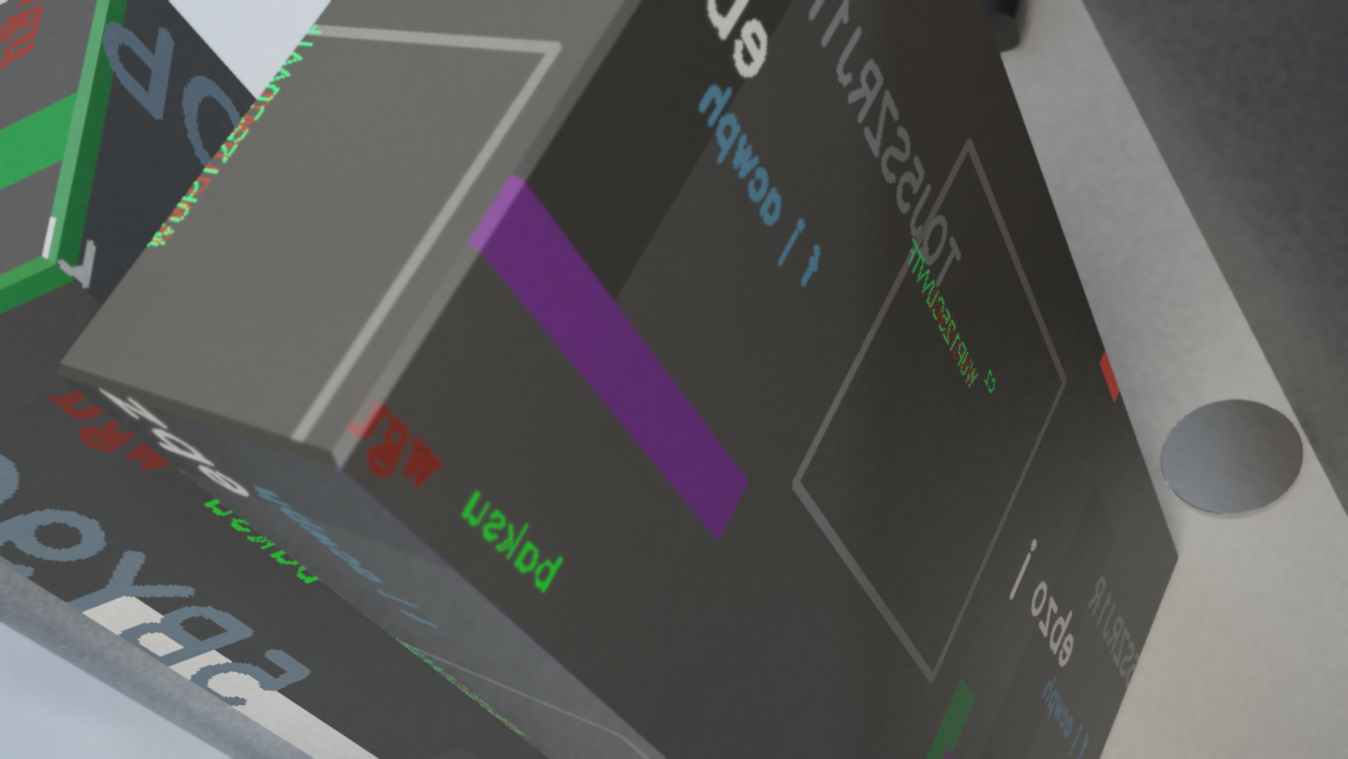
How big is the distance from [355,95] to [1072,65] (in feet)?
0.815

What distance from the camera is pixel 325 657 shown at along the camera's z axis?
18.2 centimetres

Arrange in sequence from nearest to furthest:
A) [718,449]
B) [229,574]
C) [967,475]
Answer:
[718,449], [229,574], [967,475]

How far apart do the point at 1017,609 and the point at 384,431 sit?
0.126m

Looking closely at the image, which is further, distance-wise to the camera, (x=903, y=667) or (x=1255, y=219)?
(x=1255, y=219)

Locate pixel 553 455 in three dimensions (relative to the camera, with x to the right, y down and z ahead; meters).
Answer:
(-0.010, 0.006, 0.123)

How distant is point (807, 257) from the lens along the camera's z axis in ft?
0.486

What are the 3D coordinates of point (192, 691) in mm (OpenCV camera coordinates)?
(-89, 58, 276)

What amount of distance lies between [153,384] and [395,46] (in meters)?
0.036

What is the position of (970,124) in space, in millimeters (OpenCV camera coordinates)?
(34, -29, 170)

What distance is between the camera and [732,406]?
0.142 m

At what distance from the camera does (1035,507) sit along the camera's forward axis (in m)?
0.207

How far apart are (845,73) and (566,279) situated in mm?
44

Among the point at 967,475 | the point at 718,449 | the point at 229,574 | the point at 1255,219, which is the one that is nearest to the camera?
the point at 718,449

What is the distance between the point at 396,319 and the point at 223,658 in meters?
0.086

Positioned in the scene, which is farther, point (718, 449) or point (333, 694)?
point (333, 694)

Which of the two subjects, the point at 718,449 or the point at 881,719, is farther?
the point at 881,719

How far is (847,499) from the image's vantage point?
0.164 metres

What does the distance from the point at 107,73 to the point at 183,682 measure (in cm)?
15.7

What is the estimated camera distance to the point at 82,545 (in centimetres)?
15.9

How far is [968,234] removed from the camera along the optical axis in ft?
0.574

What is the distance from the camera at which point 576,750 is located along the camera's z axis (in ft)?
0.562

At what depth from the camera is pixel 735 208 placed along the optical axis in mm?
137
